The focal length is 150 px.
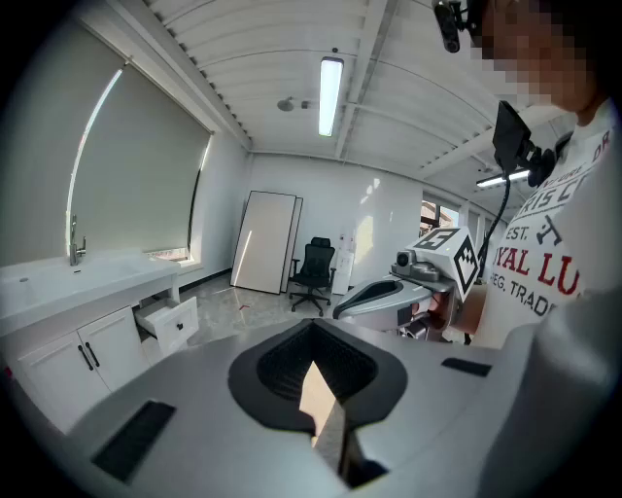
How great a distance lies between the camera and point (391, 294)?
142 mm

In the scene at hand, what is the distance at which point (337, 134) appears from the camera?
2.285m

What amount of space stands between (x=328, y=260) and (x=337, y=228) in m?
0.822

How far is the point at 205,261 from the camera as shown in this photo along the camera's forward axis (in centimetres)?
226.0

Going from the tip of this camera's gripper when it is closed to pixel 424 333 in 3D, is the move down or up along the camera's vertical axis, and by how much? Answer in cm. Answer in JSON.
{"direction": "down", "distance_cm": 4.9}

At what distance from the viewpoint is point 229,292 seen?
2.169 meters

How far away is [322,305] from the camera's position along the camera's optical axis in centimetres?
223.5

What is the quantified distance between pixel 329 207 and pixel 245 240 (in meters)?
1.793

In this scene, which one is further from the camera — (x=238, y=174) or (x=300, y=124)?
(x=238, y=174)

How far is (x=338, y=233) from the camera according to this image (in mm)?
2972

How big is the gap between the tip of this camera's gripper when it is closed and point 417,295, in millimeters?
102

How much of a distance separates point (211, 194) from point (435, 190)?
16.792ft

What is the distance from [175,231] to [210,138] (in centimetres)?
170.8

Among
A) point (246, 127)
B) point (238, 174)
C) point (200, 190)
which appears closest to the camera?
point (200, 190)

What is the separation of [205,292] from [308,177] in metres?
2.912

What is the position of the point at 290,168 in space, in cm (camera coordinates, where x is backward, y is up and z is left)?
(-296.4, 176.3, 48.2)

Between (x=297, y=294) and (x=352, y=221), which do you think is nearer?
(x=297, y=294)

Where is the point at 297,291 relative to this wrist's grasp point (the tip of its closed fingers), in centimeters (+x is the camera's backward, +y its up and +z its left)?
(-252.3, -72.8, 27.0)

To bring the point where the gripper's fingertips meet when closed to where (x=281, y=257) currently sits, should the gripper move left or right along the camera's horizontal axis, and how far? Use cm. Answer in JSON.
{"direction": "left", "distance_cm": 54.6}

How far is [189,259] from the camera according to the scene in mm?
2079

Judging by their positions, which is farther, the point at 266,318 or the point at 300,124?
the point at 300,124

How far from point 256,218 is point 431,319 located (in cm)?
282.1

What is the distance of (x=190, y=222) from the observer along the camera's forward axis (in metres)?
2.018

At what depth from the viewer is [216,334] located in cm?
119.2

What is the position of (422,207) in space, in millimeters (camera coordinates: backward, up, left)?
(-3303, 1105, -2939)

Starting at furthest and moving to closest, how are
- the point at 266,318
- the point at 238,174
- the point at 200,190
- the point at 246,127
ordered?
the point at 238,174, the point at 246,127, the point at 200,190, the point at 266,318

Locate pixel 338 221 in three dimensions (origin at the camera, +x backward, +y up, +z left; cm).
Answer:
(-297.1, 57.4, -55.0)
